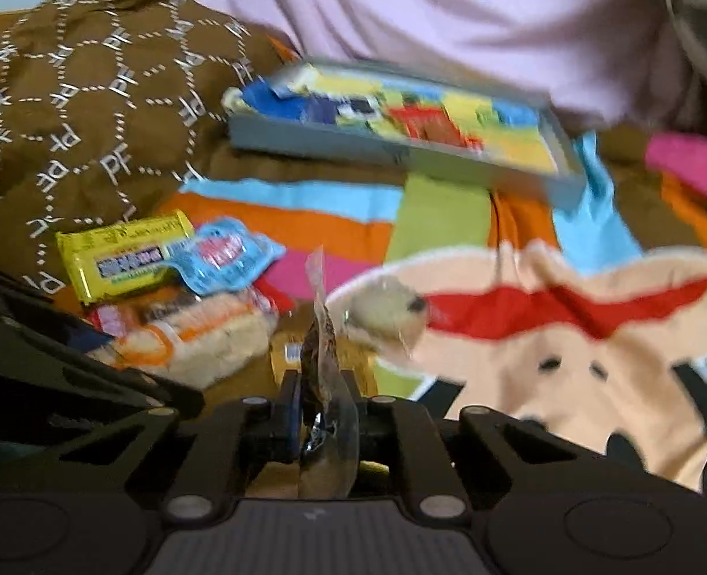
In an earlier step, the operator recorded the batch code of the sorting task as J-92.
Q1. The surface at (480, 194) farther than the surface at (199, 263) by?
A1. Approximately 10.2 centimetres

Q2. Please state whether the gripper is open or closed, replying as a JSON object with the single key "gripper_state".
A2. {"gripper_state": "closed"}

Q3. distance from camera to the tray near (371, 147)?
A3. Approximately 37.0 centimetres

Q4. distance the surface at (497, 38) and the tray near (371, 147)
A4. Approximately 31.2 centimetres

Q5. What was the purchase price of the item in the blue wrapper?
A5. The purchase price cannot be determined from the photograph.

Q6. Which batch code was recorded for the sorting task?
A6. J-92

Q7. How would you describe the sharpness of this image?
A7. Somewhat soft and blurry

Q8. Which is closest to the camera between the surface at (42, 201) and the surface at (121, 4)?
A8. The surface at (42, 201)

